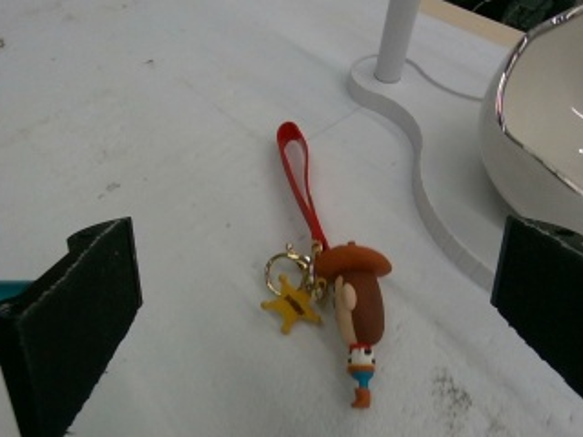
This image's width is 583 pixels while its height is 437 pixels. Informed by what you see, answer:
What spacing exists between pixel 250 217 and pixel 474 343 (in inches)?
5.30

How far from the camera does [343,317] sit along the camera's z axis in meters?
0.179

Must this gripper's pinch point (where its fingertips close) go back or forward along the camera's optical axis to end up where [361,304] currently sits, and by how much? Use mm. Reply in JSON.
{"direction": "forward", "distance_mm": 65}

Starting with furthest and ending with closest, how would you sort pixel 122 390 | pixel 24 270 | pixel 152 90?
pixel 152 90 > pixel 24 270 > pixel 122 390

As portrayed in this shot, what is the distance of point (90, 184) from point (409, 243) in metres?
0.202

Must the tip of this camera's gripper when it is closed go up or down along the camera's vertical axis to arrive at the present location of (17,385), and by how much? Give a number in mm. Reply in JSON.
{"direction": "down", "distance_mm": 18}

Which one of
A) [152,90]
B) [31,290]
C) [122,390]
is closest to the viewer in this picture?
[31,290]

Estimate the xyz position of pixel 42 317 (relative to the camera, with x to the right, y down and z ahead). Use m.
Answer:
(-0.038, 0.015, 0.059)

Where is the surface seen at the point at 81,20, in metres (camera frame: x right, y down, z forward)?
(-0.209, -0.197, 0.381)

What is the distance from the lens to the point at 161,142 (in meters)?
0.275

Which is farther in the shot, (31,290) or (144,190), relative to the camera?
(144,190)

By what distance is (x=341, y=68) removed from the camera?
33.5cm

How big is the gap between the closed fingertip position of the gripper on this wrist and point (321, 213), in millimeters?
128

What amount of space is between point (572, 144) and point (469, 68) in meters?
0.138

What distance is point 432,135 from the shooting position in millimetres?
269

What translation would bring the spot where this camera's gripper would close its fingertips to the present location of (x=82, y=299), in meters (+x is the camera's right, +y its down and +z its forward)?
(-0.041, 0.008, -0.044)

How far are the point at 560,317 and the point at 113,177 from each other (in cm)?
24.7

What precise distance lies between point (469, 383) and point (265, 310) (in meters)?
0.099

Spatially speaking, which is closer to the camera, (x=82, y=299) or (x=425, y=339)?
(x=82, y=299)

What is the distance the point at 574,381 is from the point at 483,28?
0.430 metres

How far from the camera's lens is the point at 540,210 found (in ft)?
0.618

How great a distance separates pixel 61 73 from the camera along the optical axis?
32.5 centimetres

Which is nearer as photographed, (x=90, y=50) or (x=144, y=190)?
(x=144, y=190)

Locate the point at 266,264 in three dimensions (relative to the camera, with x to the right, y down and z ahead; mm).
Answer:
(-13, 25, 209)

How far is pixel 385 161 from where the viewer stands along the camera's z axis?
0.887 ft

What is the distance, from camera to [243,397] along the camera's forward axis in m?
0.174

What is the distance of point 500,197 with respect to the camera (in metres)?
0.238
